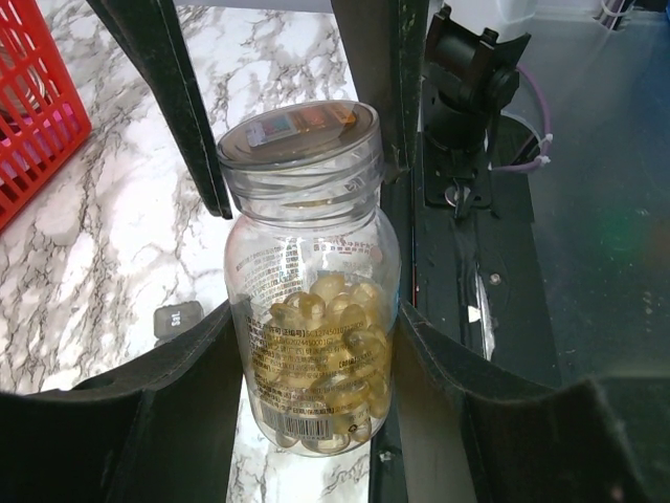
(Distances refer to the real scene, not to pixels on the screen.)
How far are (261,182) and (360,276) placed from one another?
0.117 feet

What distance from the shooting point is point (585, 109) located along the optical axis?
51.3 centimetres

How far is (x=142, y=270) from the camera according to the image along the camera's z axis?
1.289 ft

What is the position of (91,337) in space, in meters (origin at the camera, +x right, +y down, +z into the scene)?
(-0.218, 0.072, 0.359)

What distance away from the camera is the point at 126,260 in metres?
0.398

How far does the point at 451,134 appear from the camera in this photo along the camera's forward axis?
44.1cm

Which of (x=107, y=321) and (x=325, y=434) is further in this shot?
(x=107, y=321)

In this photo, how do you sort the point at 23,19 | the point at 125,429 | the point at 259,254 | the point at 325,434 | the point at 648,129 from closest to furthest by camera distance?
1. the point at 125,429
2. the point at 259,254
3. the point at 325,434
4. the point at 23,19
5. the point at 648,129

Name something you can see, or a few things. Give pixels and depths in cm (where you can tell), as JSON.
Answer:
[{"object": "pills", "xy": [327, 340], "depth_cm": 10.8}, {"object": "small clear bottle", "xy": [311, 283]}]

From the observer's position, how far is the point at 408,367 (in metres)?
0.105

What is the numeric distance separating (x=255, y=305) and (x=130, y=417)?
4.6 cm

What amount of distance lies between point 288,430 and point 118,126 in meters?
0.487

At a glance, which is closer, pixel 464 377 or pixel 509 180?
pixel 464 377

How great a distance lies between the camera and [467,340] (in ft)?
1.200

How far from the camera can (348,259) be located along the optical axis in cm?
10.3

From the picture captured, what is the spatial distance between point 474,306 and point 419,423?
0.309m

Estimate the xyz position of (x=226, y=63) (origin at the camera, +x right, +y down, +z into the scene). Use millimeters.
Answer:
(-150, -260, 549)

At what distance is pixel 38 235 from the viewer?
41.0cm
